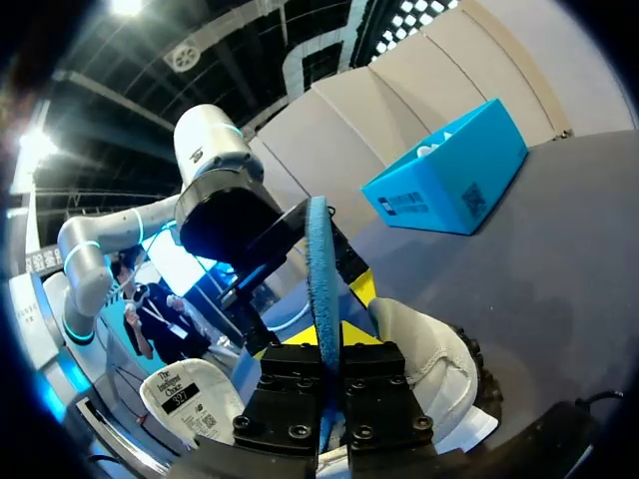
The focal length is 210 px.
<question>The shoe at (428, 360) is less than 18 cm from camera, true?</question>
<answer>Yep</answer>
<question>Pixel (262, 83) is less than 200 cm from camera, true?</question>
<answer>Nope</answer>
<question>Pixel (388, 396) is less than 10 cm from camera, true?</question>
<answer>Yep</answer>
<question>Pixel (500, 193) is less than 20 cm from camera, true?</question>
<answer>Nope</answer>
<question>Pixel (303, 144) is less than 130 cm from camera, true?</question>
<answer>Nope</answer>
